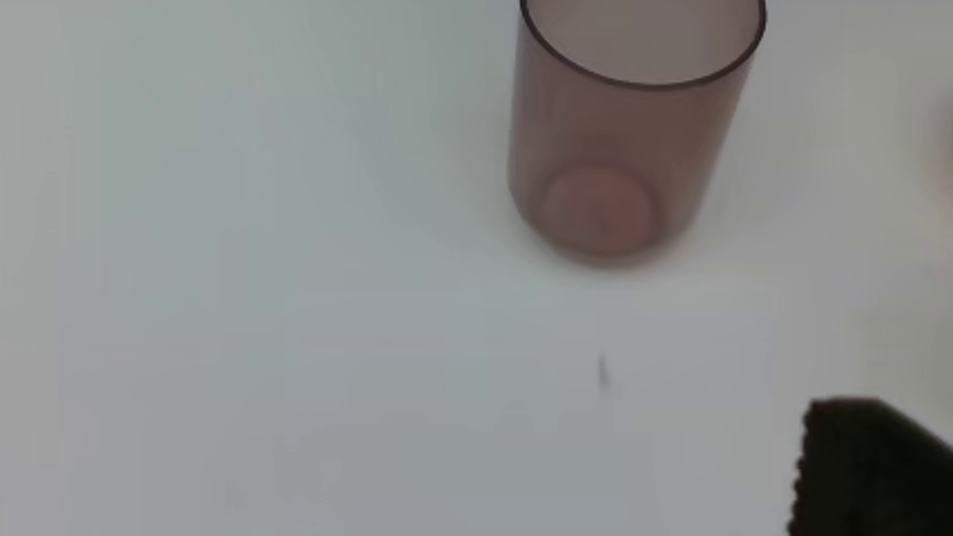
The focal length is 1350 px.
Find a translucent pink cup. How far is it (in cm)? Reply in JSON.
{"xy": [643, 16], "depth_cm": 40.7}
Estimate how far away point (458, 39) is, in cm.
50.3
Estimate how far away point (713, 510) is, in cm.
38.5
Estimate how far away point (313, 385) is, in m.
0.410
